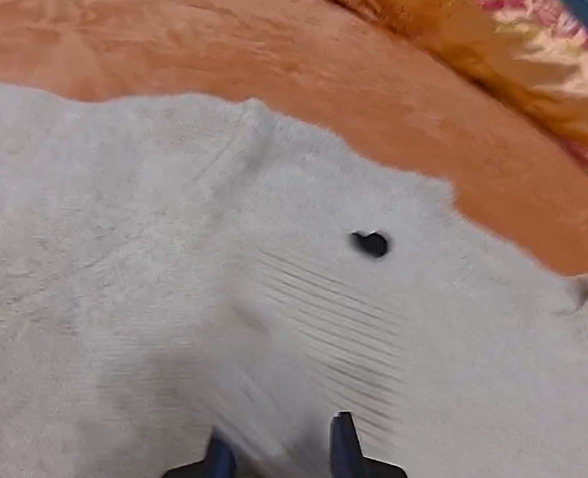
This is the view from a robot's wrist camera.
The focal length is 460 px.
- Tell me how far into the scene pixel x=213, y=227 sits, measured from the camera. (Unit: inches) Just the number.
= 6.7
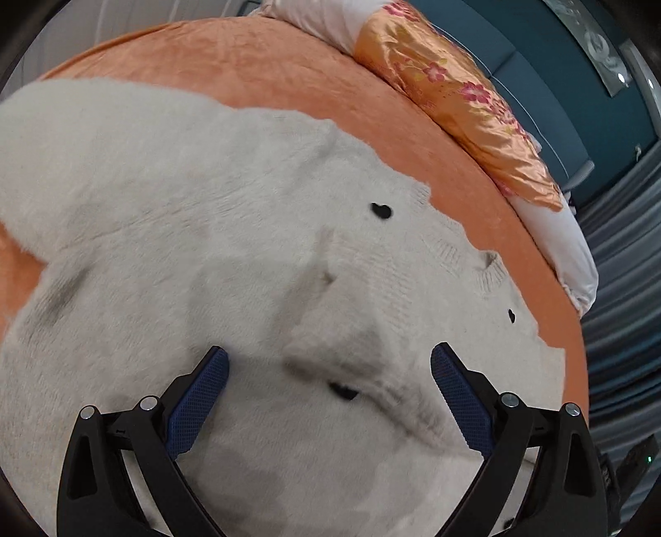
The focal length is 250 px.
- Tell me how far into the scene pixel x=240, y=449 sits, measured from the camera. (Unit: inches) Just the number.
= 3.3
